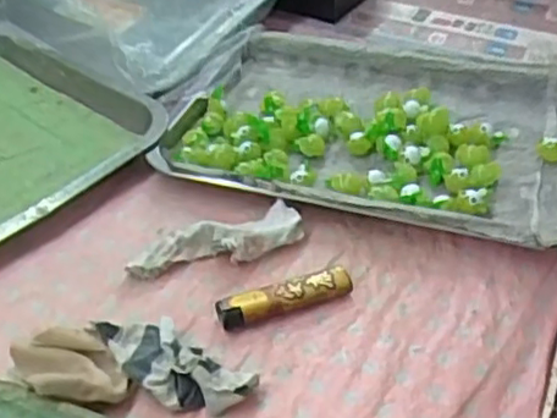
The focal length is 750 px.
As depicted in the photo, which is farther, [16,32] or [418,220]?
[16,32]

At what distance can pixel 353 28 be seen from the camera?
651 millimetres

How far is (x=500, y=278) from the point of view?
448mm

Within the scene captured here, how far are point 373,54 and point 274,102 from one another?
103 millimetres

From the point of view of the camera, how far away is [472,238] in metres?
0.466

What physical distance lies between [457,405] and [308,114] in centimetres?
24.6

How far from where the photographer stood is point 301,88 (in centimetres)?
60.8

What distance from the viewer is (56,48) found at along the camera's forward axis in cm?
63.3

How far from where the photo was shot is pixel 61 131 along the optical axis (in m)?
0.578

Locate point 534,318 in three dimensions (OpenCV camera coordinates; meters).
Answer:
(0.149, 0.064, 0.431)

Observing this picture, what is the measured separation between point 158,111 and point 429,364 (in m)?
0.284

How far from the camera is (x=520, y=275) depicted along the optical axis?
449 mm

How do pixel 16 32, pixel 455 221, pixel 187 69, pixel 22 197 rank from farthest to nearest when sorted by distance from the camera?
pixel 16 32 → pixel 187 69 → pixel 22 197 → pixel 455 221

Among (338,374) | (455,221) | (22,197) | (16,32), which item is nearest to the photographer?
(338,374)

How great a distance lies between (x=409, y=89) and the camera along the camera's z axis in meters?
0.575

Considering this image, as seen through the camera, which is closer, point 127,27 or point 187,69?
point 187,69

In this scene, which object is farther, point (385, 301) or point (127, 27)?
point (127, 27)

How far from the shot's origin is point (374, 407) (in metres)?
0.387

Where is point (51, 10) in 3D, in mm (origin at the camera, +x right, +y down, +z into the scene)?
(-207, -181, 685)

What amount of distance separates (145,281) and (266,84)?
22.9 cm

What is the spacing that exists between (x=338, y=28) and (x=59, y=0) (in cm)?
25.7

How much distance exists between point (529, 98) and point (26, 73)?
0.412m

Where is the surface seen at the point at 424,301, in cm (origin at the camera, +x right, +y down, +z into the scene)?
(8.6, 5.5, 43.9)
